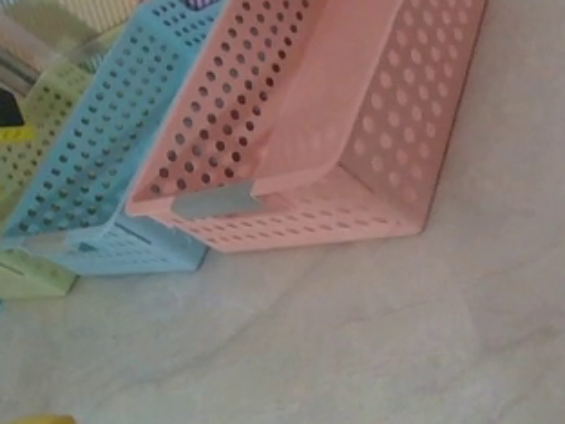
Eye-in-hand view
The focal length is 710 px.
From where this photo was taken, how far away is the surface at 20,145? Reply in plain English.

The surface at 20,145 lies at roughly 0.902 m from the camera.

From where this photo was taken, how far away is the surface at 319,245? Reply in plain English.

The surface at 319,245 lies at roughly 0.465 m from the camera.

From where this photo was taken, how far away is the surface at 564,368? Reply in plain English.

The surface at 564,368 lies at roughly 0.294 m from the camera.

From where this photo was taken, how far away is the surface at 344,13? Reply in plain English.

The surface at 344,13 lies at roughly 0.600 m from the camera.

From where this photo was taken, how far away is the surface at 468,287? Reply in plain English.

The surface at 468,287 lies at roughly 0.356 m from the camera.

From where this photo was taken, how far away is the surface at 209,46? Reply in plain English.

The surface at 209,46 lies at roughly 0.560 m from the camera.

